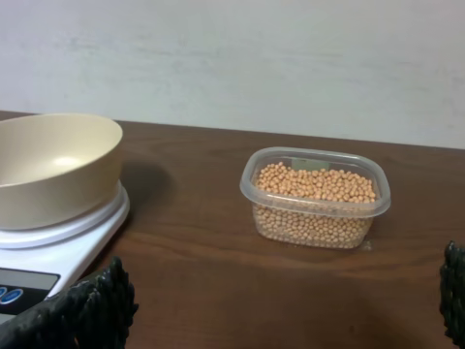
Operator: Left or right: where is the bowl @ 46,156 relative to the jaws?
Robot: Left
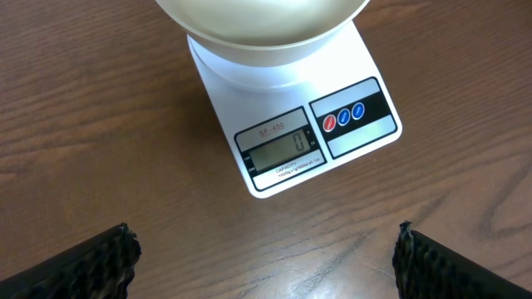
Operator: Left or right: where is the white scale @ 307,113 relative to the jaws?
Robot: Right
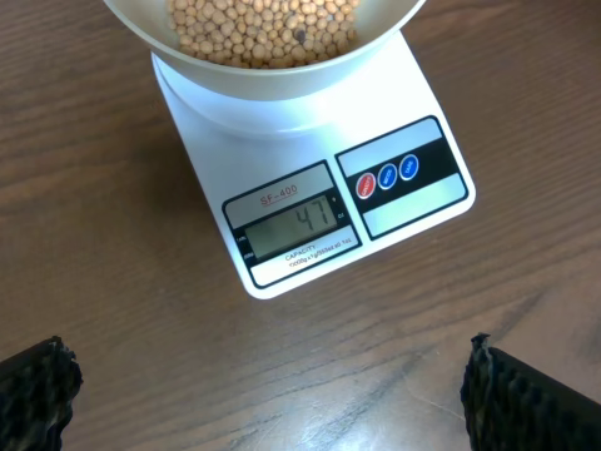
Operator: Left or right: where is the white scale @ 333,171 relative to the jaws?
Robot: Right
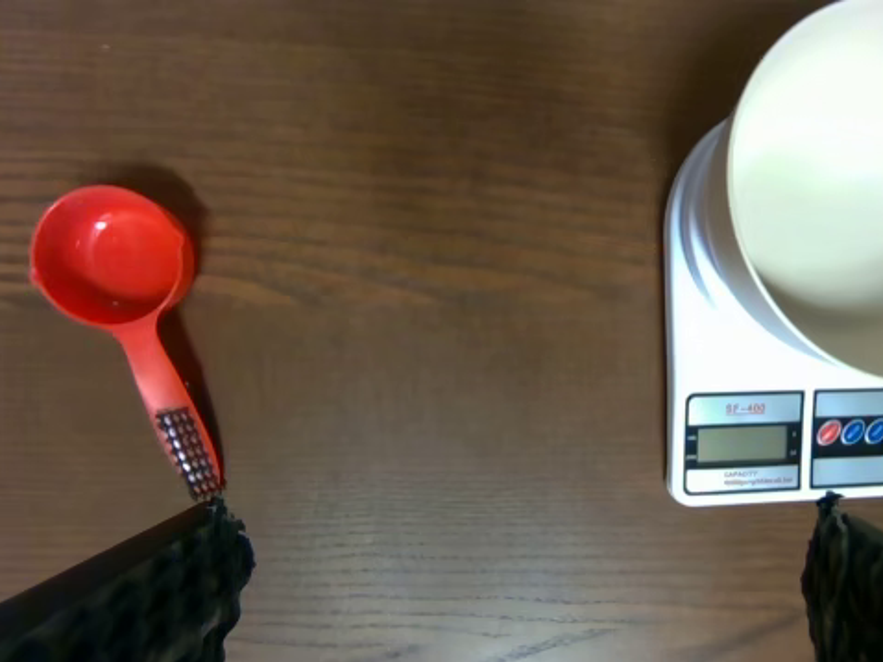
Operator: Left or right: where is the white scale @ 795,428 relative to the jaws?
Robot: Right
